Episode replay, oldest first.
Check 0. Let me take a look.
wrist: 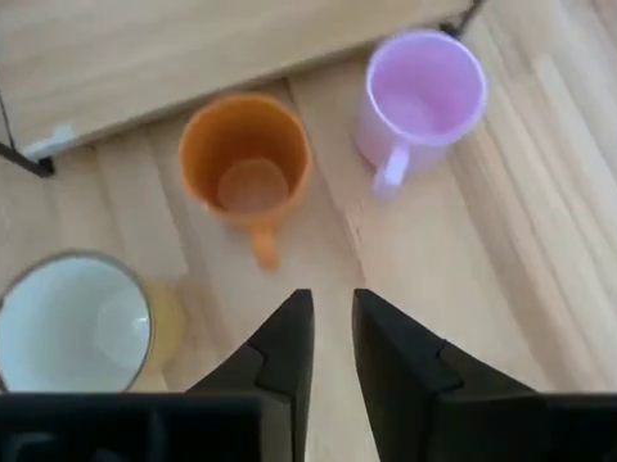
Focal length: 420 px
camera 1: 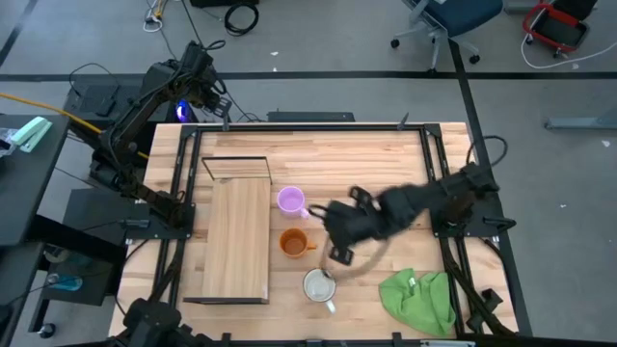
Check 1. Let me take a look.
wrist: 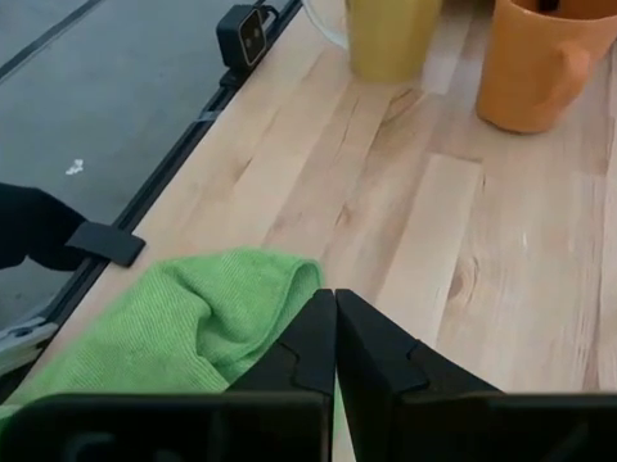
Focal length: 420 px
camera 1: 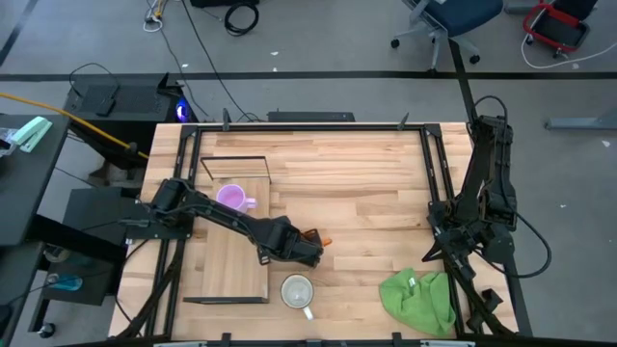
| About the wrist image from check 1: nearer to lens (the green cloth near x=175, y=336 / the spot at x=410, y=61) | The green cloth near x=175, y=336. |
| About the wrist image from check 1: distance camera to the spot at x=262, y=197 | 343 mm. |
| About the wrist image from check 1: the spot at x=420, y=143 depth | 366 mm. |
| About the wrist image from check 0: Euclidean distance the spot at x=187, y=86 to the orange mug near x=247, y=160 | 77 mm. |
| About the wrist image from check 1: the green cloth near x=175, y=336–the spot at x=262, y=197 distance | 145 mm. |
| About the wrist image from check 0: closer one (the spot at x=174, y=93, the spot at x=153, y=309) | The spot at x=153, y=309. |
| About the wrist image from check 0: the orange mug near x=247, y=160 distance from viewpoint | 369 mm. |
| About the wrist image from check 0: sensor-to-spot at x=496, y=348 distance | 357 mm. |
